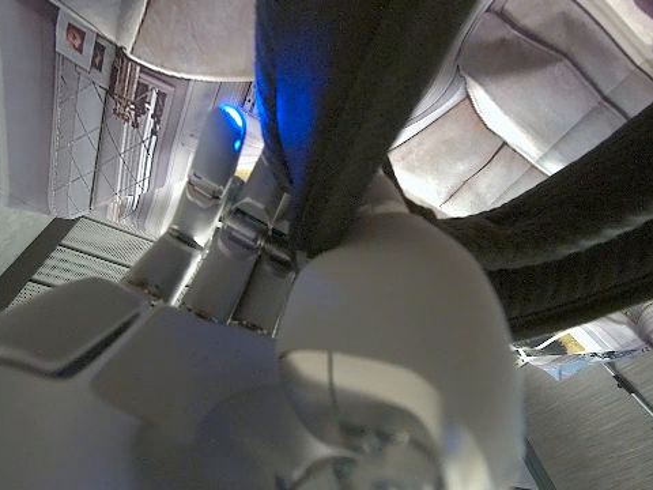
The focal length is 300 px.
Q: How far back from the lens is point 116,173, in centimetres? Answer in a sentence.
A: Point 116,173 appears at a camera distance of 43.7 centimetres.
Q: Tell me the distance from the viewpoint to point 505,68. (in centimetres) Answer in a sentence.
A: Relative to the camera, point 505,68 sits at a depth of 47.1 centimetres.
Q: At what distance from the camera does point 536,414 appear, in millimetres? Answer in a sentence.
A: The z-distance from the camera to point 536,414 is 1908 millimetres.
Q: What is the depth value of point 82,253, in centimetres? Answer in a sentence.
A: Seen from the camera, point 82,253 lies at a depth of 115.8 centimetres.
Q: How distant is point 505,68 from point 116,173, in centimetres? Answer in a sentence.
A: Point 505,68 lies at a distance from point 116,173 of about 59.5 centimetres.
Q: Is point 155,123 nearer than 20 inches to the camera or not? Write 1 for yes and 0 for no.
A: 1
